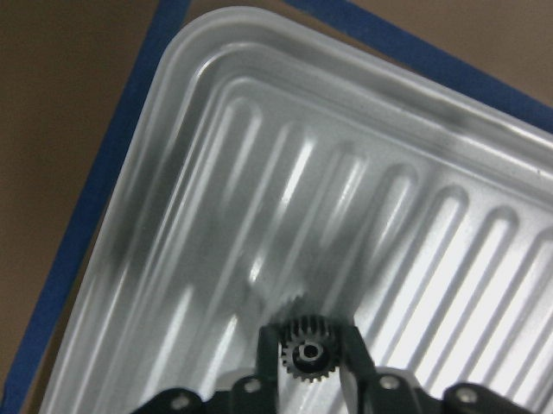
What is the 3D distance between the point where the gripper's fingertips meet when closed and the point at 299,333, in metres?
0.021

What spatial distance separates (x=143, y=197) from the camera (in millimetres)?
145

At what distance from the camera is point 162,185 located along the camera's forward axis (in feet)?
0.475

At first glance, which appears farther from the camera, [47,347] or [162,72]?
[47,347]

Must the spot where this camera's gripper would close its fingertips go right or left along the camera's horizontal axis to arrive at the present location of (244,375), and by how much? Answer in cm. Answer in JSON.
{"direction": "left", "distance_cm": 2.1}

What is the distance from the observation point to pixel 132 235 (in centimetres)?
14.8

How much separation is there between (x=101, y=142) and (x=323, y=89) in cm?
8.1

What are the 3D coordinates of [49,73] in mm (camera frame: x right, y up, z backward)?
(-81, 47, -141)

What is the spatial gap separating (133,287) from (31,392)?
0.065 meters

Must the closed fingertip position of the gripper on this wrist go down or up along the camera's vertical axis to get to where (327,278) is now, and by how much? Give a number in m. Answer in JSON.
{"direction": "up", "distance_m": 0.031}

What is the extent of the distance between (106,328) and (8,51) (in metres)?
0.106

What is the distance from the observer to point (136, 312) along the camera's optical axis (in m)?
0.153

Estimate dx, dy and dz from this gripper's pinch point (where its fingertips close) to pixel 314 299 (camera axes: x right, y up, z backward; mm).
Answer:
(2, 23, 9)

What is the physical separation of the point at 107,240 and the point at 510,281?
0.150 metres

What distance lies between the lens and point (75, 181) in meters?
0.147

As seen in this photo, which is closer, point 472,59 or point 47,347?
point 472,59

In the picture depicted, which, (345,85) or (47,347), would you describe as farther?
(47,347)

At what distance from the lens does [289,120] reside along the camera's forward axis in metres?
0.140

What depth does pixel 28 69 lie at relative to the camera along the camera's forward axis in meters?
0.141

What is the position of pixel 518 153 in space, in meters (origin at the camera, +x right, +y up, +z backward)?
(0.083, 0.019, -0.139)

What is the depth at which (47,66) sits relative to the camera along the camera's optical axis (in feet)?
0.462

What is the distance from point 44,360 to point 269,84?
0.139 m

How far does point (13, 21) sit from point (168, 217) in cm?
8.6

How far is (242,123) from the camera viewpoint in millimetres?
141

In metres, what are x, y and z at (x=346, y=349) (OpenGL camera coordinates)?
(0.022, -0.047, -0.132)
